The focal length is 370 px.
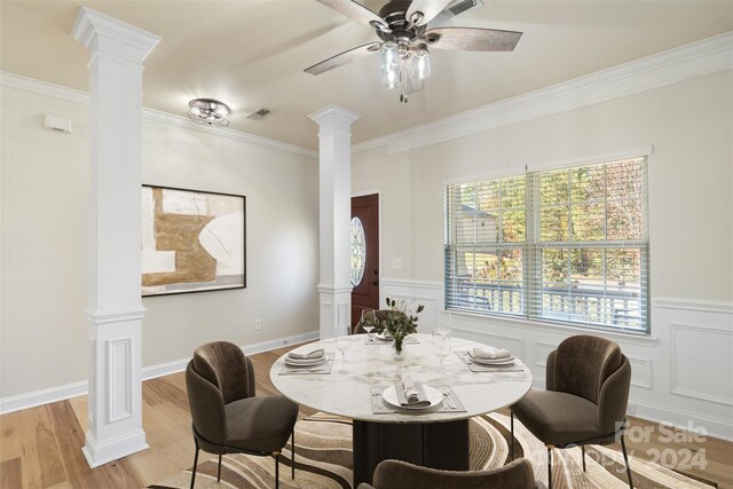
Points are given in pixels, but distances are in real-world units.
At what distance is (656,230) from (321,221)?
9.80 feet

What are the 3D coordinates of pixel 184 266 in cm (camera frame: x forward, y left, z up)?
(408, 198, -24)

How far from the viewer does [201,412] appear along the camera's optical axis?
1.76 m

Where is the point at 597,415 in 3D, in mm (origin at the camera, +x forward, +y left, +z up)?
(1884, -1164, -861)

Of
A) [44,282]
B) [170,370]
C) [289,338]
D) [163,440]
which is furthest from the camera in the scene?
[289,338]

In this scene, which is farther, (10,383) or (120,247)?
(10,383)

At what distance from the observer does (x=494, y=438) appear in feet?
8.61

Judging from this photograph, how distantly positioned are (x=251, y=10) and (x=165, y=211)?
2.45 metres

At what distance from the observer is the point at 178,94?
11.3 ft

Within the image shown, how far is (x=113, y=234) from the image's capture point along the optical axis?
2.39m

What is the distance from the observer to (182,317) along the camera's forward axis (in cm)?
409

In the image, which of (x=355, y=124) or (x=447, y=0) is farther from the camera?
(x=355, y=124)

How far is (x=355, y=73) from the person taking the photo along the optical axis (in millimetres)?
3070

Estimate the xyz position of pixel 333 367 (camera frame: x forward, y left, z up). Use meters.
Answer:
(1.95, 0.17, -0.64)

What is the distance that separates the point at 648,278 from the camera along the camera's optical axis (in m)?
2.94

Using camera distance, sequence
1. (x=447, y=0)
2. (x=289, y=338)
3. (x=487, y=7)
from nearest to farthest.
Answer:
(x=447, y=0) → (x=487, y=7) → (x=289, y=338)

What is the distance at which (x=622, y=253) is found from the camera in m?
3.07

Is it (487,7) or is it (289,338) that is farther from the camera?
(289,338)

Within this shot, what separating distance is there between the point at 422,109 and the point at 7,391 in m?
4.44

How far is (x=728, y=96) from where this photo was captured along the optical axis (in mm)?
2607

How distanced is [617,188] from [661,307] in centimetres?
99

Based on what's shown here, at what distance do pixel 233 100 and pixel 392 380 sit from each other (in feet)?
10.1

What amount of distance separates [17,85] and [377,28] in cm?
319
